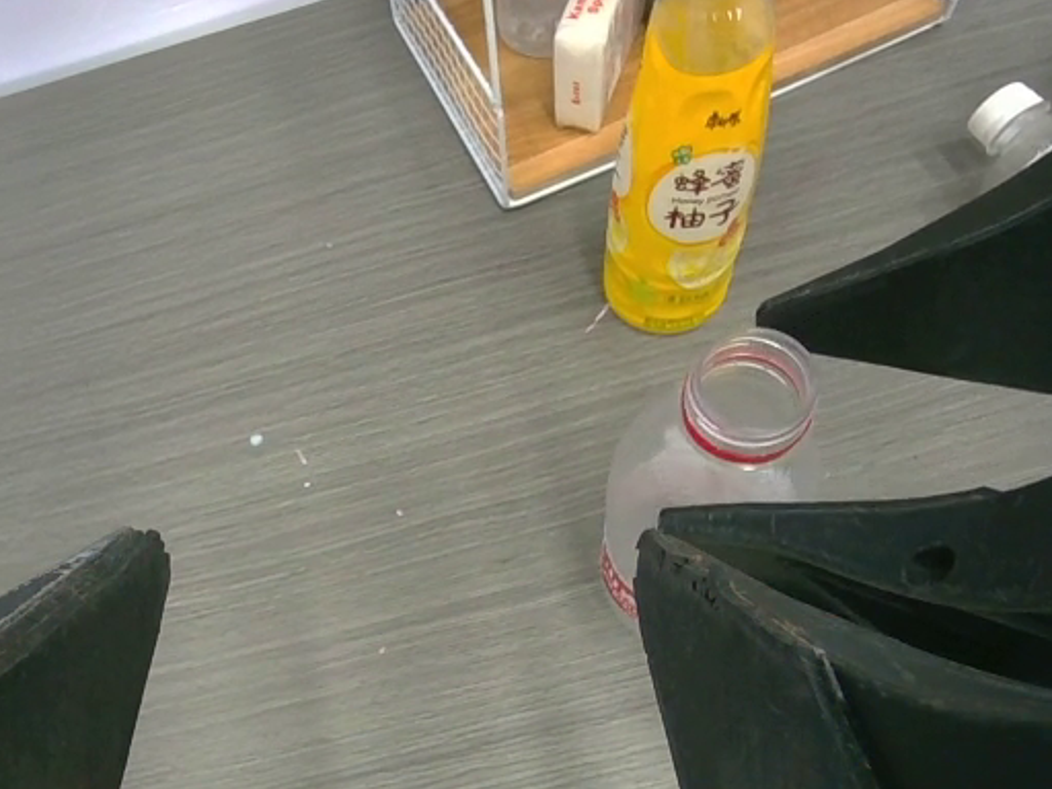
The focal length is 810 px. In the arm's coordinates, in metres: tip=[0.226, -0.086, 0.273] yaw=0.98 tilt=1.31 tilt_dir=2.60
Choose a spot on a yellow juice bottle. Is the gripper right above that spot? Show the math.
Yellow juice bottle: pixel (693, 163)
Where the gripper would land: (498, 718)
Error right in the image ≈ 0.099 m
Error up in the image ≈ 0.199 m
Image right, in the arm's axes = (cos(yaw), sin(yaw)) = (cos(0.98), sin(0.98)) = (0.557, 0.830)
Image up, in the arm's axes = (-sin(yaw), cos(yaw)) = (-0.830, 0.557)
Move = error right · image right + error up · image up = 0.099 · (0.557, 0.830) + 0.199 · (-0.830, 0.557) = (-0.110, 0.193) m
New position = tip + move = (0.226, -0.086) + (-0.110, 0.193) = (0.116, 0.107) m
Distance to move = √((-0.110)² + 0.193²) = 0.222 m
Lined up (within 0.02 m)? 0.222 ≥ 0.02, so no
